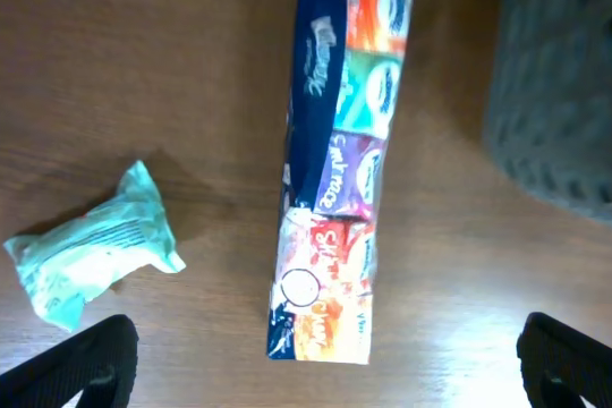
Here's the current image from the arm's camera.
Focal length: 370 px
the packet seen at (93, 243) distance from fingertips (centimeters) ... 21.1
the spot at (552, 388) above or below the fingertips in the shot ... below
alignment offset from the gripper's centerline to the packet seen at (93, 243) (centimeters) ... left by 15.9 and down by 5.3
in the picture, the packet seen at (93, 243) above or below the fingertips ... above
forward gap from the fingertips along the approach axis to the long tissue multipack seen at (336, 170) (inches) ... 5.9
